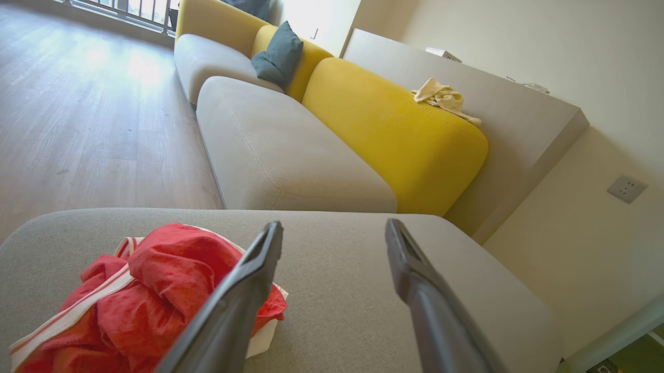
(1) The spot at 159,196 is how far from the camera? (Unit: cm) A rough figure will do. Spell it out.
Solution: ninety-four centimetres
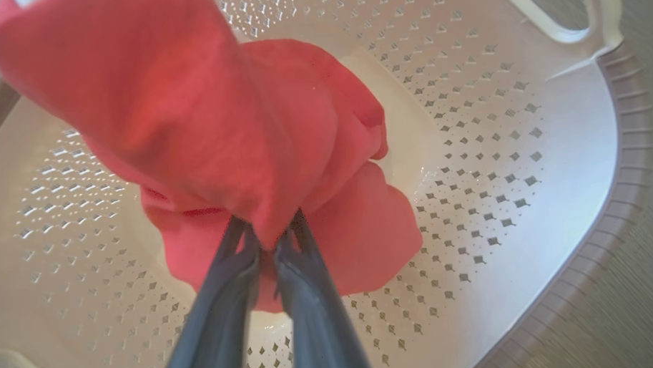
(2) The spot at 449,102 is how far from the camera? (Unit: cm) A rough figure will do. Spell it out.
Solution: twenty-three centimetres
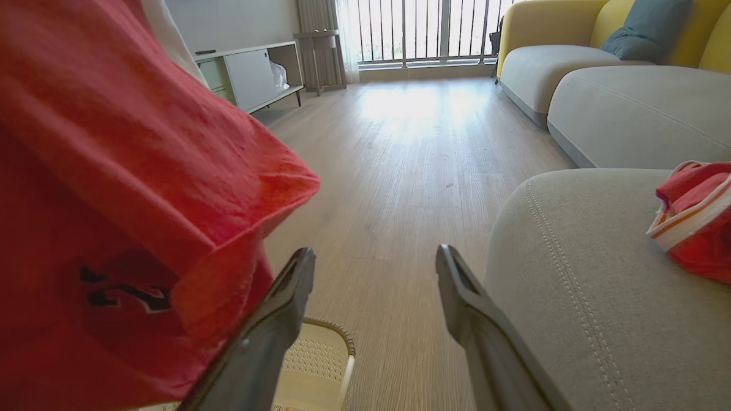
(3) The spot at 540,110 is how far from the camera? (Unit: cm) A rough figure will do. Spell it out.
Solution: one hundred fifty-six centimetres
